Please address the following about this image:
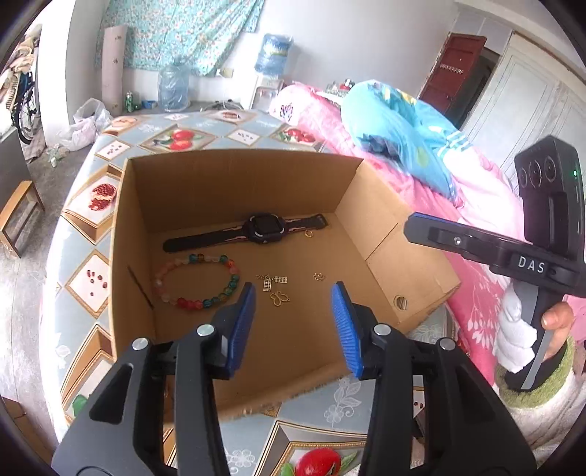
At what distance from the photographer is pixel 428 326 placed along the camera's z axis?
0.268m

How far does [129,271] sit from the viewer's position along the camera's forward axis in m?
0.135

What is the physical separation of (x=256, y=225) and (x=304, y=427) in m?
0.246

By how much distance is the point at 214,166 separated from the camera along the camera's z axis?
0.218 m

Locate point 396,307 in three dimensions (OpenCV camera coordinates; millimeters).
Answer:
(140, 102, 276)

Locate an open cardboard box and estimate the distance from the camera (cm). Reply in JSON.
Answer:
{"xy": [234, 171], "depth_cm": 23.5}

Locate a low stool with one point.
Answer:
[15,200]

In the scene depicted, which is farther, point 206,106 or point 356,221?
point 206,106

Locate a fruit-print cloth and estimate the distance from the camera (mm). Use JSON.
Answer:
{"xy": [176, 137], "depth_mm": 396}

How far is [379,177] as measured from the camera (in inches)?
11.00

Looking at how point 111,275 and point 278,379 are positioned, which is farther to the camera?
point 278,379

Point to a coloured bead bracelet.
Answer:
(196,280)

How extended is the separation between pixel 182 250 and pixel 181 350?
20.4cm

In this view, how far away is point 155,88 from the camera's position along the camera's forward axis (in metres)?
1.355

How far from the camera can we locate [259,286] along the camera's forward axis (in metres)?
0.249

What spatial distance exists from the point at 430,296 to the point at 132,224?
32.5cm

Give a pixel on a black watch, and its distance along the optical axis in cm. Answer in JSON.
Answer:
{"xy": [266, 227], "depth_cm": 29.1}

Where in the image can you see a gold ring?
(308, 233)

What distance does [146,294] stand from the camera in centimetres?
17.3

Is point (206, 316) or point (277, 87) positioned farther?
point (277, 87)

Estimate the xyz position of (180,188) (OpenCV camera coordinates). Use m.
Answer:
(-0.122, -0.048, 0.216)

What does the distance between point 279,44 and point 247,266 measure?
187.3 cm

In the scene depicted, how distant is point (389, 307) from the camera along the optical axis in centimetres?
28.2
